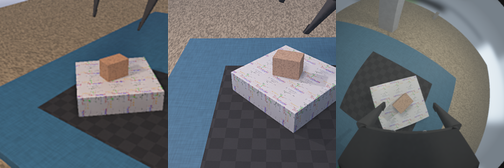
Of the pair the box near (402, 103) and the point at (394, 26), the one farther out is the point at (394, 26).
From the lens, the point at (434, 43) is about 182.4 centimetres away.
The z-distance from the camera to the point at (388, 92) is 26.4 centimetres.
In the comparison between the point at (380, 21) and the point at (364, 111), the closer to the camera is the point at (364, 111).
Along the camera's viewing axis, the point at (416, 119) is 28.2 centimetres out.
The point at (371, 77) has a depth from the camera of 29.1 centimetres.
